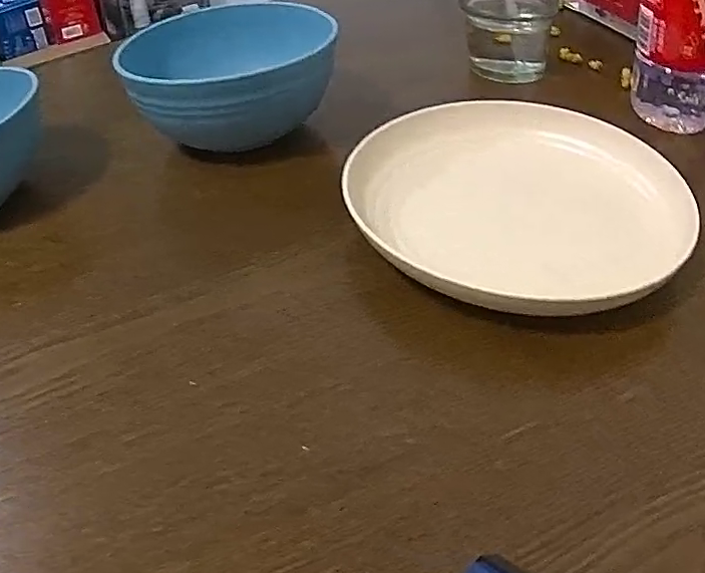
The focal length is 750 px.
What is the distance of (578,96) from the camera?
546 millimetres

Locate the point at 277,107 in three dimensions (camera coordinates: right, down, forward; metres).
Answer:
(-0.043, -0.110, 0.447)

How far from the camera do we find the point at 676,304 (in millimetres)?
362

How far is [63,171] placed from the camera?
19.57 inches

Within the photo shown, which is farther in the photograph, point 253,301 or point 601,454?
point 253,301

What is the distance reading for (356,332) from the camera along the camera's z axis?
0.35m

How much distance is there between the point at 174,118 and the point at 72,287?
125 millimetres

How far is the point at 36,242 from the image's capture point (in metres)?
0.43

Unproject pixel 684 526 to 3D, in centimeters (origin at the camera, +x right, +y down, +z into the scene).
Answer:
(13.4, 8.9, 26.3)

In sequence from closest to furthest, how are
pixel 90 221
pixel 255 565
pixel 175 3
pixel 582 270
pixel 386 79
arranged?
1. pixel 255 565
2. pixel 582 270
3. pixel 90 221
4. pixel 386 79
5. pixel 175 3

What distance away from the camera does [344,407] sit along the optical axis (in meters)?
0.32

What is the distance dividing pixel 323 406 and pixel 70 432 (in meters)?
0.11

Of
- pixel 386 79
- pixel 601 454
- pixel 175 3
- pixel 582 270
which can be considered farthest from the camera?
pixel 175 3

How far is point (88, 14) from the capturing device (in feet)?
5.96

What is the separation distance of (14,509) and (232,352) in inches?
4.88

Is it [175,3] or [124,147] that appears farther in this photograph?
[175,3]

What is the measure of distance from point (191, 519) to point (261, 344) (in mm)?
99

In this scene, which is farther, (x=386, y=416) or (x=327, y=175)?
(x=327, y=175)

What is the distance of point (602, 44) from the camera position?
2.069 ft

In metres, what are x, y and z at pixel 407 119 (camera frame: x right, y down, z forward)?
(0.036, -0.104, 0.459)

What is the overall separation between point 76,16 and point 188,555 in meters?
1.87

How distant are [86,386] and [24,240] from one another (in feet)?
0.49

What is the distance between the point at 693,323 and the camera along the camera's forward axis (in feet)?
1.15
